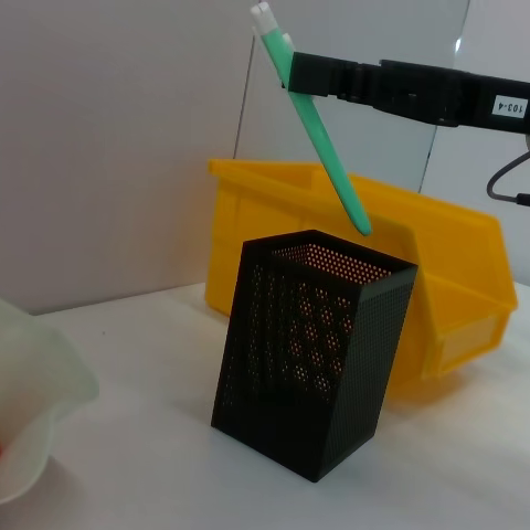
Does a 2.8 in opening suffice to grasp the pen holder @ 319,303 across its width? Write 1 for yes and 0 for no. 0
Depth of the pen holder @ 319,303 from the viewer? 33 cm
